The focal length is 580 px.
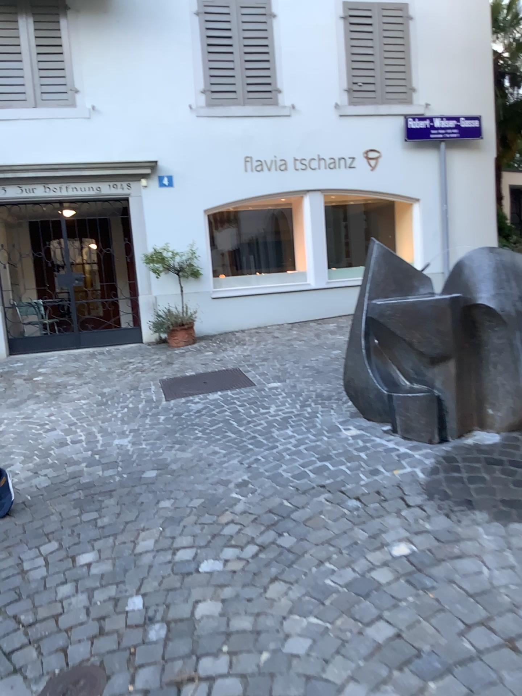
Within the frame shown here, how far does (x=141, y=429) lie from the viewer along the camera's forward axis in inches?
169

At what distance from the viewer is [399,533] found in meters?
2.43

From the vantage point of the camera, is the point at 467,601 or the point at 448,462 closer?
the point at 467,601

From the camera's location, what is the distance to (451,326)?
10.7ft

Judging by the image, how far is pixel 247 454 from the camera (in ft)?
11.7

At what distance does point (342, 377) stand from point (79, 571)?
2085 mm

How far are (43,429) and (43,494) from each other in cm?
121

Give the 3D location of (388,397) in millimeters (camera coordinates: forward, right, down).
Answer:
(3518, 787, 346)

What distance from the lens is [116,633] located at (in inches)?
81.7

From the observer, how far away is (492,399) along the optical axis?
3299mm

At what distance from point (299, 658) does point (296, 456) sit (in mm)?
1629

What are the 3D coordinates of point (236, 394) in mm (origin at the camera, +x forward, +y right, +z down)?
(4926, -199, 461)

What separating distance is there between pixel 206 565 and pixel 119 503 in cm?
90

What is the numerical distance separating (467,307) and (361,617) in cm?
198

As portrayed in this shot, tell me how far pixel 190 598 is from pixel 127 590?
0.30m

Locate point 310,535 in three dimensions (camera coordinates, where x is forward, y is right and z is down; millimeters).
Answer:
(2512, 219, 851)

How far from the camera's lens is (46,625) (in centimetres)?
218

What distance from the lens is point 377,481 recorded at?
289 centimetres

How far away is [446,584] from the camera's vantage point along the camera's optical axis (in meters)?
2.06
